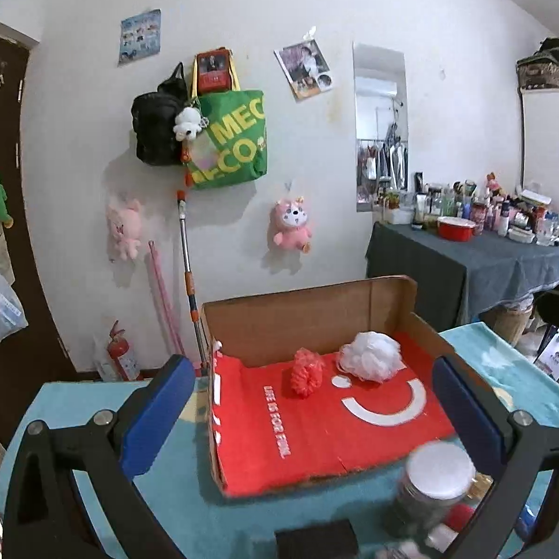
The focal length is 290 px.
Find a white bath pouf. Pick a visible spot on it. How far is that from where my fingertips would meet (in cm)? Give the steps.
Where the fingertips would meet: at (311, 349), depth ≈ 13.1 cm
White bath pouf: at (370, 355), depth ≈ 43.4 cm
Forward = object depth - fingertip depth = 43.4 - 13.1 = 30.3 cm
Right of the fingertips ≈ 9.2 cm
Down from the fingertips ≈ 9.2 cm
Distance = √(forward² + right² + down²) = √(30.3² + 9.2² + 9.2²) = 33.0 cm
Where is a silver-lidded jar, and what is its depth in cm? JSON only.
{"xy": [434, 479], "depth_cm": 16.6}
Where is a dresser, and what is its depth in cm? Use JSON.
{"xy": [462, 259], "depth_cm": 89.5}
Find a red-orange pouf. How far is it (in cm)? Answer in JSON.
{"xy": [307, 371], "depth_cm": 40.9}
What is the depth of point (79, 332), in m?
1.22
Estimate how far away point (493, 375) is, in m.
0.42
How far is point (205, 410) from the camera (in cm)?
39.1
